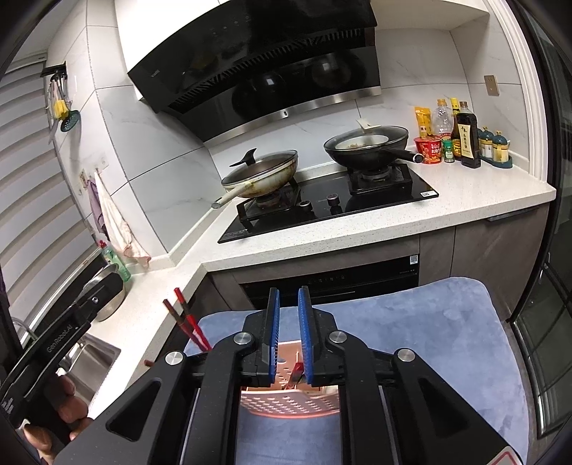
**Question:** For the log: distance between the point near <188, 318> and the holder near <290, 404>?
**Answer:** Approx. 172 millimetres.

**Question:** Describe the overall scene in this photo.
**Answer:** This is a kitchen with a pale countertop, a black two-burner stove holding two covered pans, and a large dark range hood above it. Bottles and jars stand on the right side of the counter, and a sink is on the left. In the foreground, black gripper fingers reach toward a pink basket on a surface covered in blue-grey.

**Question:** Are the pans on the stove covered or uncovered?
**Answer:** Covered with lids

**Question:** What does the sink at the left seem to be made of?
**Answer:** Metal, likely stainless steel

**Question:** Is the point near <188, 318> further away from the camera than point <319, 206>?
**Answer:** No.

